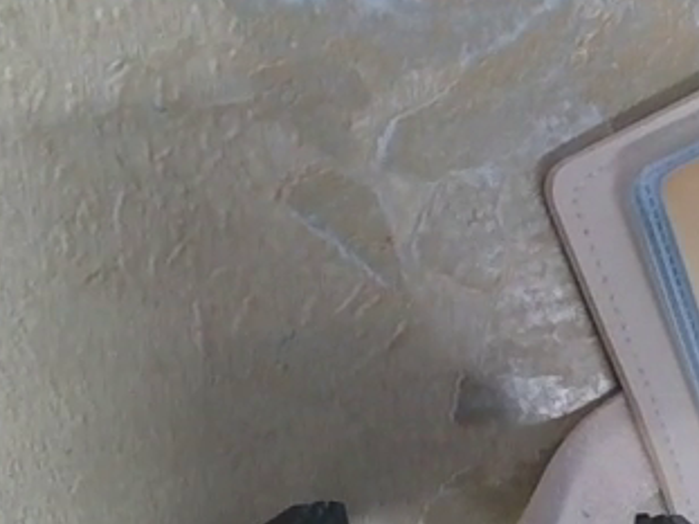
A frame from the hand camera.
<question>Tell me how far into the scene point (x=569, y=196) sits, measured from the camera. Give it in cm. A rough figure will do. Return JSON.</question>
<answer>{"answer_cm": 16}</answer>
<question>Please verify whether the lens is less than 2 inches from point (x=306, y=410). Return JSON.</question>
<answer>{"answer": false}</answer>
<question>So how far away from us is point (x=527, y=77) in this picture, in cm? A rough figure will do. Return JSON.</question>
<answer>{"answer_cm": 15}</answer>
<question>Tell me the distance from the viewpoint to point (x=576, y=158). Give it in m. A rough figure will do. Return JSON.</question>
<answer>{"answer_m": 0.15}</answer>
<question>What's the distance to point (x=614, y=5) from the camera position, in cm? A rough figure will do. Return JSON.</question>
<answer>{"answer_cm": 15}</answer>
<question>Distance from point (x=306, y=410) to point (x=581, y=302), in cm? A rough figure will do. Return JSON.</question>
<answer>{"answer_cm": 5}</answer>
